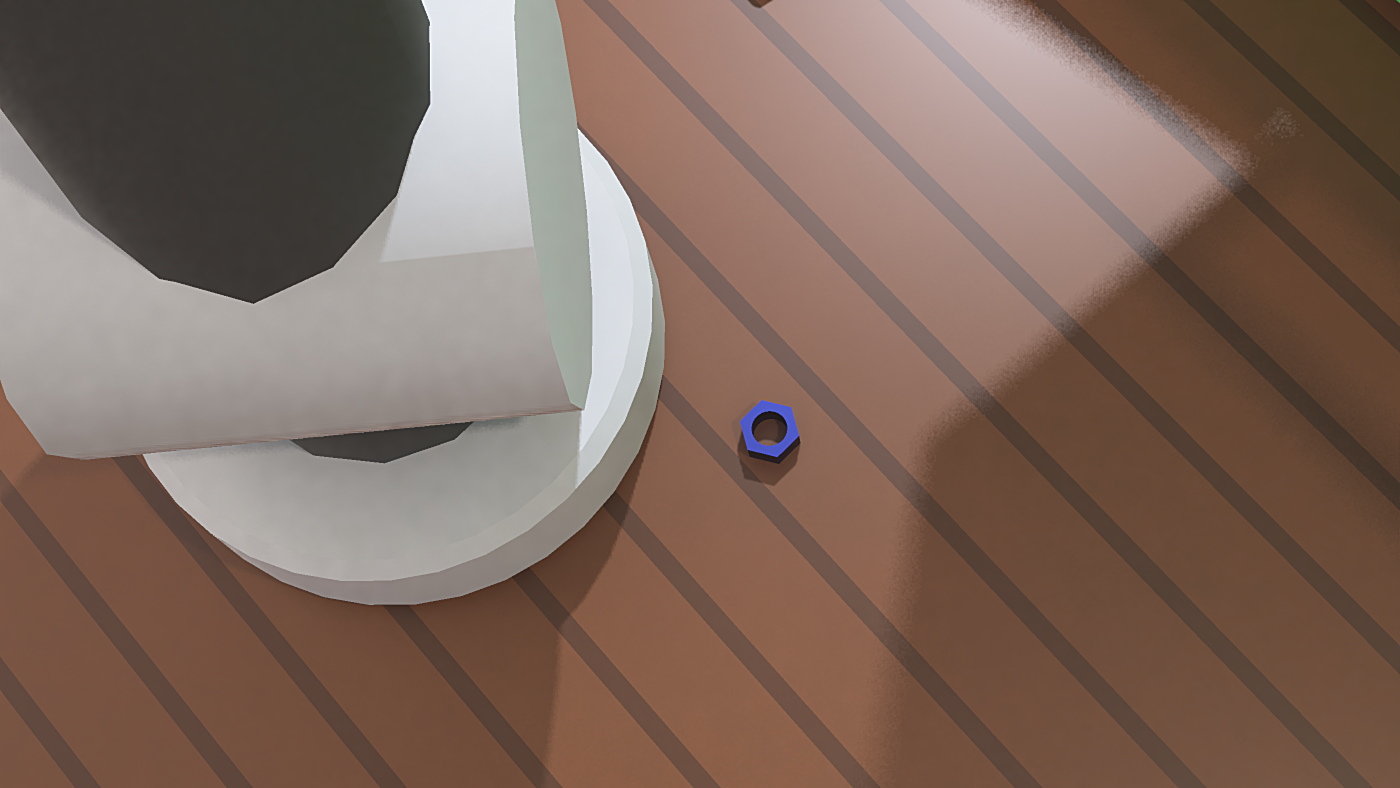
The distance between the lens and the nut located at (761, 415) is fifty-six centimetres.
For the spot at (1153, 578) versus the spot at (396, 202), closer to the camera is the spot at (396, 202).
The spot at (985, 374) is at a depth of fifty-six centimetres.
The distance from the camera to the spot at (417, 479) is fifty-three centimetres.
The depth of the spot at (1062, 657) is fifty-four centimetres.
